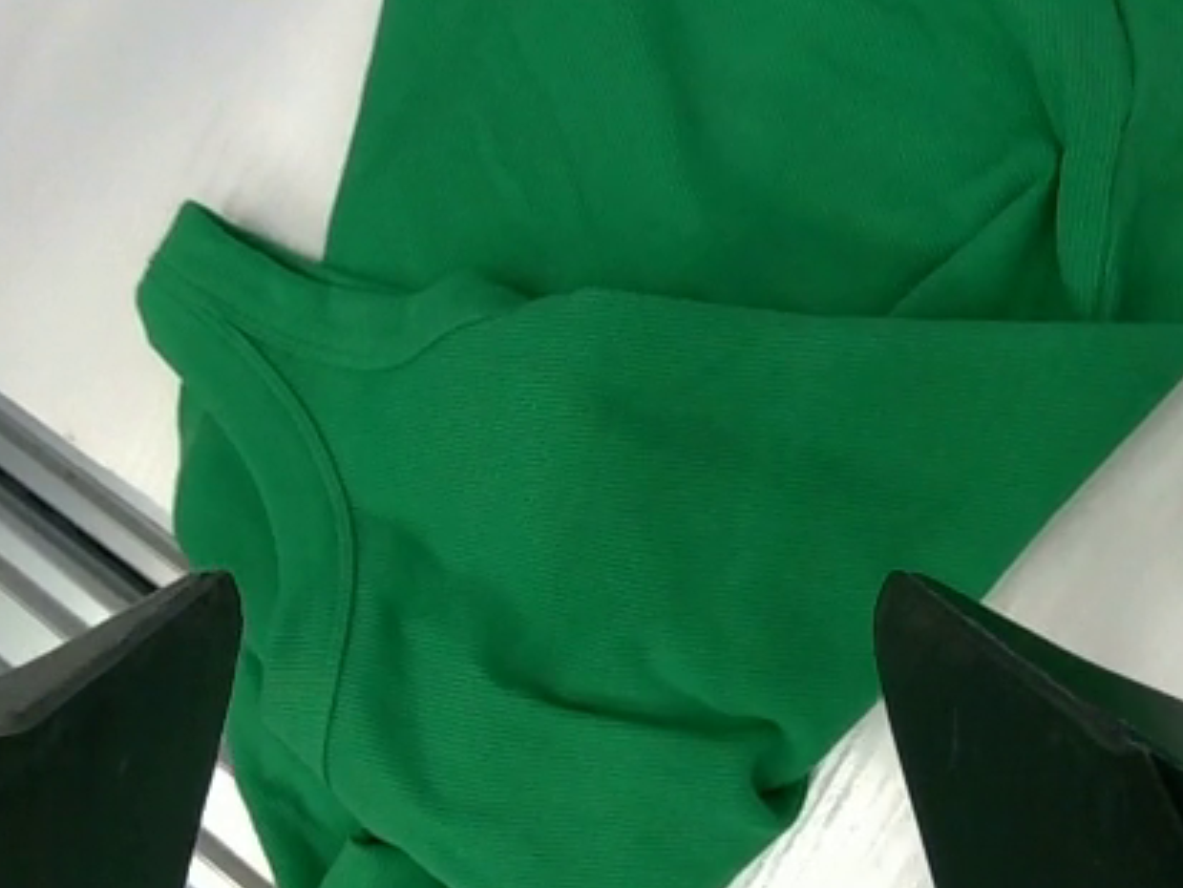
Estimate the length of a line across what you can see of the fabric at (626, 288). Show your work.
Actual size ≈ 23.1 cm
Opposite edges: (373, 63), (965, 591)
Size in pixels = sqrt((965 - 373)^2 + (591 - 63)^2) = 793 px
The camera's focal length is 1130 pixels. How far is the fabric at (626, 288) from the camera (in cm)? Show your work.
Depth = focal length * actual size / size in pixels = 1130 * 23.1 / 793 = 32.9 cm
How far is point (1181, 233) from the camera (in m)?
0.269
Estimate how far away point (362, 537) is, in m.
0.320
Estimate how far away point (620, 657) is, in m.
0.280
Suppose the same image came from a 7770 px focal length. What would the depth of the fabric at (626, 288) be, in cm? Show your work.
Depth = focal length * actual size / size in pixels = 7770 * 23.1 / 793 = 226.3 cm
